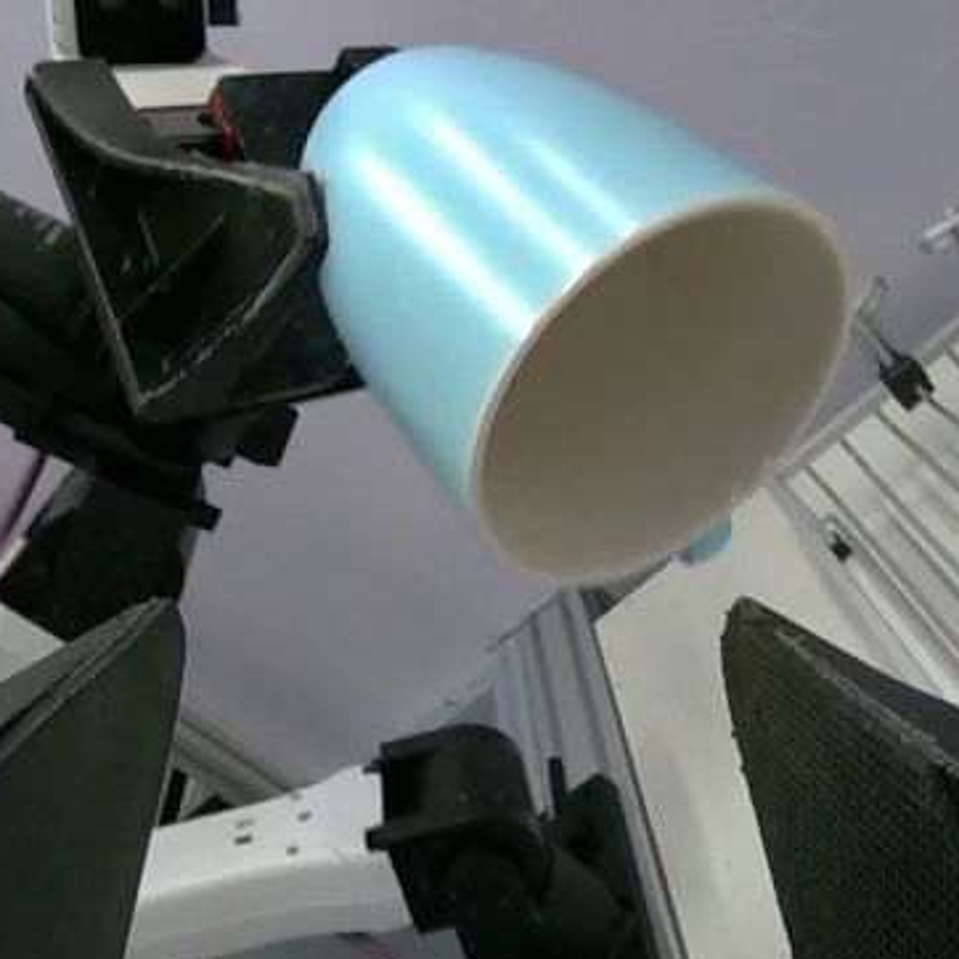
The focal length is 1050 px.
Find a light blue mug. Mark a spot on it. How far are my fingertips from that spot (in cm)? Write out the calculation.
Where the fingertips would meet: pixel (445, 608), depth ≈ 14.9 cm
Light blue mug: pixel (568, 213), depth ≈ 15.4 cm
Ahead = object depth - fingertip depth = 15.4 - 14.9 = 0.5 cm
Right of the fingertips ≈ 1.8 cm
Down from the fingertips ≈ -5.8 cm
Total distance = sqrt(ahead^2 + right^2 + down^2) = sqrt(0.5^2 + 1.8^2 + (-5.8)^2) = 6.1 cm
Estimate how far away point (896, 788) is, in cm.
9.3
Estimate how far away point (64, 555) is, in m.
0.37
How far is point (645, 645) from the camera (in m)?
0.68
